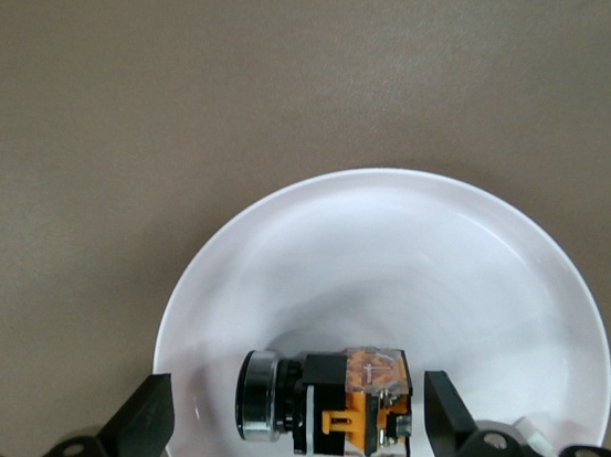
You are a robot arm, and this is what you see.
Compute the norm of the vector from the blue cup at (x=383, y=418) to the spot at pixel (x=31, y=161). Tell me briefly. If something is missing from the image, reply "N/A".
N/A
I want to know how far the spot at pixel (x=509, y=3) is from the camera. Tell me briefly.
From the lens, the spot at pixel (x=509, y=3) is about 0.162 m away.
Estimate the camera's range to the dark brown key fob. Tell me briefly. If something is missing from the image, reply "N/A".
N/A
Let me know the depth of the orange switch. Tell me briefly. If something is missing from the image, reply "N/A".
The distance between the lens and the orange switch is 0.158 m.
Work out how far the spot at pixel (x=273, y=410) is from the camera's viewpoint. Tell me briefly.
The distance from the camera to the spot at pixel (x=273, y=410) is 0.163 m.
